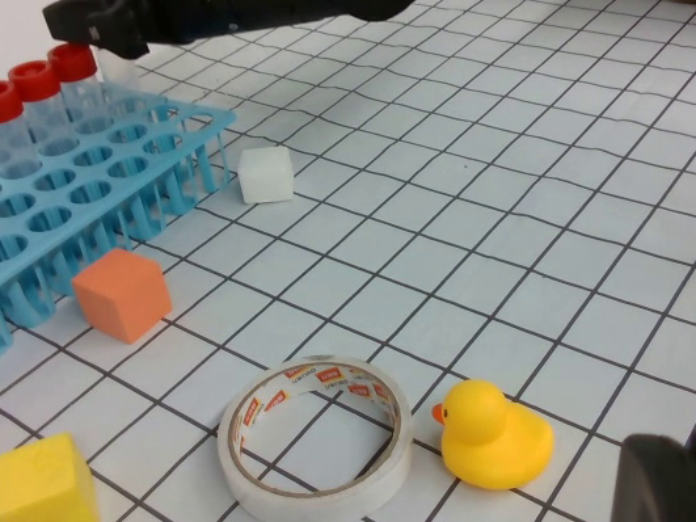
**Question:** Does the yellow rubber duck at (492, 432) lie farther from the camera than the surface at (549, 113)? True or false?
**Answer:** False.

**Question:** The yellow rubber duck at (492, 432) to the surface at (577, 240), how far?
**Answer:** Approximately 7.6 in.

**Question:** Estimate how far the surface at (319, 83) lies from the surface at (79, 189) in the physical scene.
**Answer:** Approximately 11.7 in.

